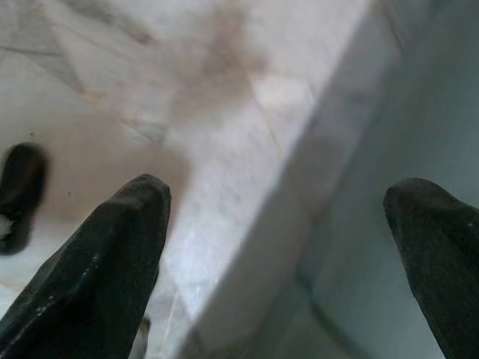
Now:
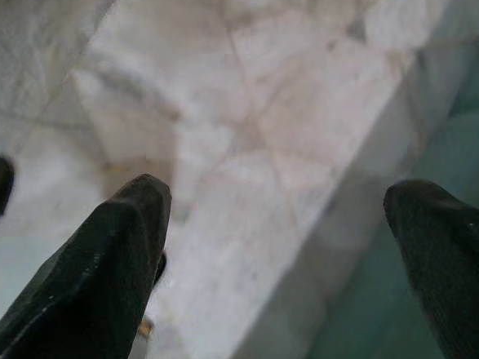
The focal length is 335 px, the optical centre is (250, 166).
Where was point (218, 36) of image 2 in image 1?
out of view
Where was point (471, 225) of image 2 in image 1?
on the gripper
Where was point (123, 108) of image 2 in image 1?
[92, 33]
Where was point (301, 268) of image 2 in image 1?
[286, 190]
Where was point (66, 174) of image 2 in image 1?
[41, 99]
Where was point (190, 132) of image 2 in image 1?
[161, 54]
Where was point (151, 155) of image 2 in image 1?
[123, 78]
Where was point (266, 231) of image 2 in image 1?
[246, 151]
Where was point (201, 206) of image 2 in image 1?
[177, 127]
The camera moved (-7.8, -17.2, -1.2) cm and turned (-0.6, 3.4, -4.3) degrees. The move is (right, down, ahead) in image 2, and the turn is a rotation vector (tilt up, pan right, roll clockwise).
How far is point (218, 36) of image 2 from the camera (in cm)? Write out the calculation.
Same point in image 1: out of view, so can't triangulate
Depth: about 65.9 cm
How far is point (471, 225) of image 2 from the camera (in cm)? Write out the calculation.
Same point in image 1: it moves with the camera, so can't triangulate
Depth: about 6.9 cm
